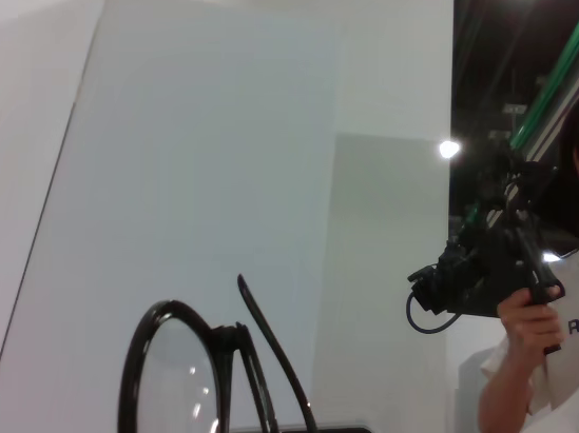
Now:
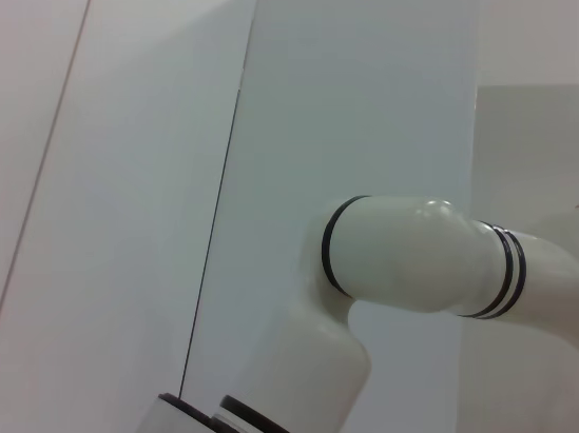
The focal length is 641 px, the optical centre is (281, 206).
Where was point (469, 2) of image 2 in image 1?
[333, 43]
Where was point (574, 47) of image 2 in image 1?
[413, 106]
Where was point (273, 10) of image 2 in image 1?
[122, 19]
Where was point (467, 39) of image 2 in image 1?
[329, 80]
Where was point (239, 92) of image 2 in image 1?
[75, 105]
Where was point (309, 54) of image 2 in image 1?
[161, 73]
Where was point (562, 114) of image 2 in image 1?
[400, 168]
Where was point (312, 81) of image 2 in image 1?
[162, 104]
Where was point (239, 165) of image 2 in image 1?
[67, 191]
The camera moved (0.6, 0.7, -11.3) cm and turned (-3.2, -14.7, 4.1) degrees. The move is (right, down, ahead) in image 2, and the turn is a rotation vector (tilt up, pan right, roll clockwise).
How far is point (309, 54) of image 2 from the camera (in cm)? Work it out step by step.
In image 1: (161, 73)
Lens distortion: small
With the camera's turn undone = (161, 73) rotated by (3.2, 14.7, -4.1) degrees = (316, 41)
Disparity in y = 41 - 54 = -13 px
Pixels from centre = 41 - 206 = -165 px
Depth = (focal length * move down - pixels from centre * move ahead) / disparity = (641 * 0.7 - (-165) * (-11.3)) / (-13) = (448.7 - 1864.5) / (-13) = -1415.8 / (-13) = 108.9 cm
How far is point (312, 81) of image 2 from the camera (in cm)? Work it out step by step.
In image 1: (162, 104)
Lens distortion: small
With the camera's turn undone = (162, 104) rotated by (3.2, 14.7, -4.1) degrees = (319, 72)
Disparity in y = 72 - 81 = -9 px, too small to triangulate
Depth by eye: about 106.5 cm
